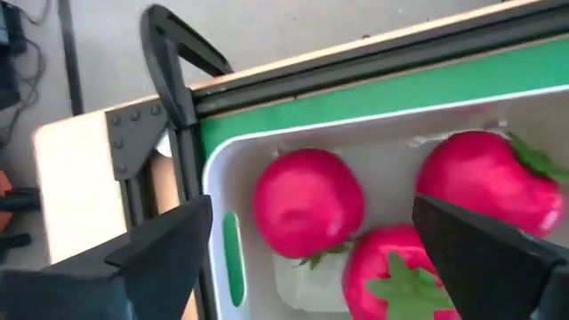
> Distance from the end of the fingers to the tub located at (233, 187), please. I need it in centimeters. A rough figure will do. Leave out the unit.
7
